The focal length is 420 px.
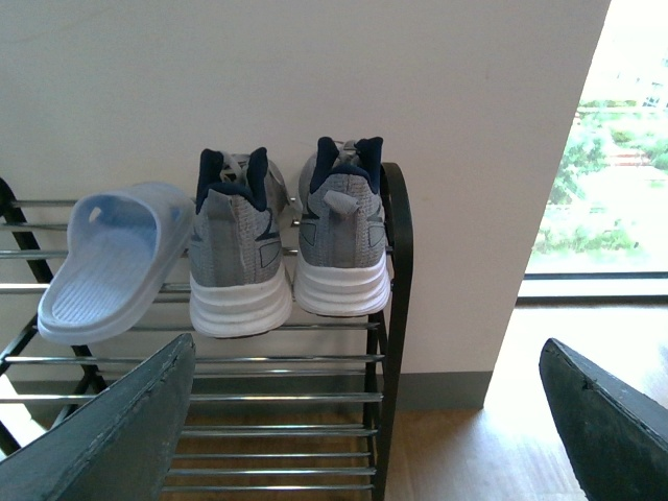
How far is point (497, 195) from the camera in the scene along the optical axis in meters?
0.558

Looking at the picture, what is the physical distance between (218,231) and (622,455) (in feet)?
0.858

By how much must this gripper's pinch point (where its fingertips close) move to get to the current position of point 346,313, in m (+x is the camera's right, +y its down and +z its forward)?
(0.001, 0.021, 0.213)

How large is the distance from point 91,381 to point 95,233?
43.5 centimetres

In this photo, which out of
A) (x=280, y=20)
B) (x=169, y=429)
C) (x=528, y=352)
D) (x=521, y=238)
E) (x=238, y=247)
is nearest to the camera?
(x=169, y=429)

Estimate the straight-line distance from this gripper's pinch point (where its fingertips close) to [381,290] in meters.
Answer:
0.217

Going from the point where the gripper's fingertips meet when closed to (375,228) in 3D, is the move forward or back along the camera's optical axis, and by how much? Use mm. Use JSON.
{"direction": "forward", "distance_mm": 199}

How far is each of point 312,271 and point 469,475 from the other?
65.7 centimetres

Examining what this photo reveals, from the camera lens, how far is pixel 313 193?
0.310 m

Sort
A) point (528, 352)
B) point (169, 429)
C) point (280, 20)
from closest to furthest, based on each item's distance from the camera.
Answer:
point (169, 429)
point (280, 20)
point (528, 352)

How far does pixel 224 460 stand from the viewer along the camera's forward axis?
78.6cm

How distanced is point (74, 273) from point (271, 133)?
268 millimetres

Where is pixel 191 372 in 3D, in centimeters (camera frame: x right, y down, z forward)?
(-3.4, 2.7, 9.7)

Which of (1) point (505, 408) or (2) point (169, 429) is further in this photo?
(1) point (505, 408)

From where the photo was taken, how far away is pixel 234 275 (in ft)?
1.000

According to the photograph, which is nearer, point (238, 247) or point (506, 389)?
point (238, 247)

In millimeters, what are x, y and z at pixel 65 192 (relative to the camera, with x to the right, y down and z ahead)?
(-354, -83, 541)

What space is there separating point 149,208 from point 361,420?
0.683 m

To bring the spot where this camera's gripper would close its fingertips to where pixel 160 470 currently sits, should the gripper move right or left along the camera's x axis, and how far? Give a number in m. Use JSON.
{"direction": "left", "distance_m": 0.043}

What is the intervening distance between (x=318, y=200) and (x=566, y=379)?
0.764ft

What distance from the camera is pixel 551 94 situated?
19.24 inches

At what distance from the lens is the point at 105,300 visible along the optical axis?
13.05 inches

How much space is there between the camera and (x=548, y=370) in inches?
3.78

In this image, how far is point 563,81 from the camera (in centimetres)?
48.1

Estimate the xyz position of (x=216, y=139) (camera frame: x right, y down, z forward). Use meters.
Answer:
(-0.145, -0.143, 0.510)

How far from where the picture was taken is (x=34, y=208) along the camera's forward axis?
55.0cm

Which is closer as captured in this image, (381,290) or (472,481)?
(381,290)
